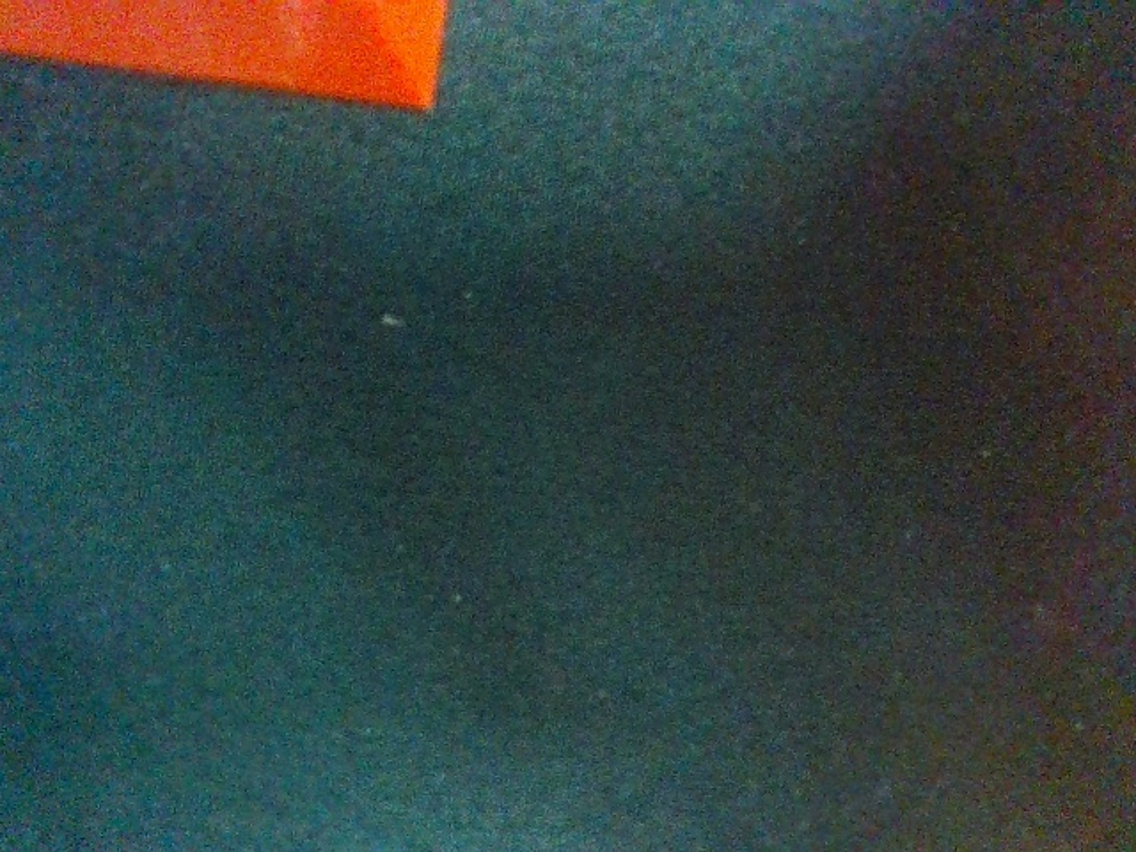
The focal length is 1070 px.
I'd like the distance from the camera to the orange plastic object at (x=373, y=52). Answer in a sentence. It's 10.2 cm away.
